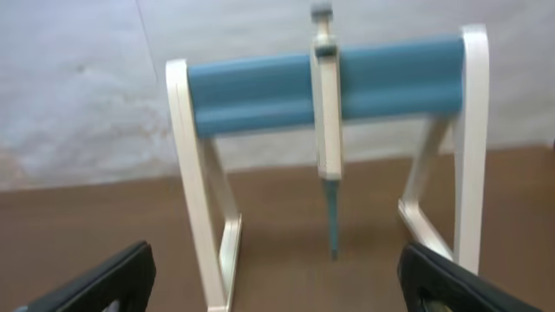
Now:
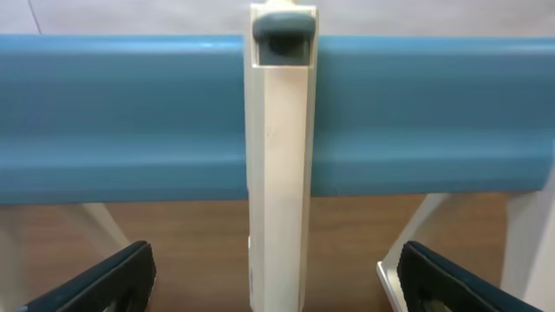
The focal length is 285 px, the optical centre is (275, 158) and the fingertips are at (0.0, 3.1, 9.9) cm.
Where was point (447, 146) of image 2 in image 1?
[408, 90]
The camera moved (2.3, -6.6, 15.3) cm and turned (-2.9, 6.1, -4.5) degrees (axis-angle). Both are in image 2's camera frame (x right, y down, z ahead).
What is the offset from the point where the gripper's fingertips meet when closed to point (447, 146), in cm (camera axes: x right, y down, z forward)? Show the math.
In image 1: (408, 90)
Lens distortion: small
Without the rotation = (408, 90) rotated by (2.9, -6.1, 4.5) degrees = (379, 87)
Disparity in x = 379 - 447 = -68 px
Pixels from centre = 379 - 275 = 104 px
Depth = (focal length * move right - pixels from centre * move ahead) / disparity = (285 * 2.3 - 104 * 15.3) / (-68) = (655.5 - 1591.2) / (-68) = -935.7 / (-68) = 13.8 cm
Right of the camera = (x - centre x) * depth / focal length = (447 - 275) * 13.8 / 285 = 8.3 cm
Down from the camera = (y - centre y) * depth / focal length = (146 - 158) * 13.8 / 285 = -0.6 cm
From the fingertips = (right, down, depth) - fingertips = (8.3, -0.6, 13.8) - (0.0, 3.1, 9.9) = (8.3, -3.7, 3.9) cm
Between the fingers? no
